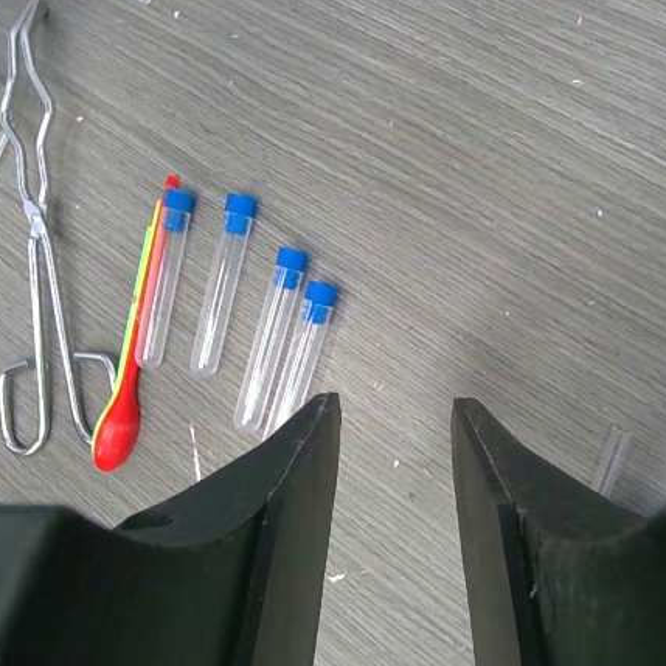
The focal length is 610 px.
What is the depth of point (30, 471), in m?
0.313
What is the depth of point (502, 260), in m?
0.249
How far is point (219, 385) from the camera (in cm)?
28.3
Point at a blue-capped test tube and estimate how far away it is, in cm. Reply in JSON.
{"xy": [292, 261], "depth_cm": 26.4}
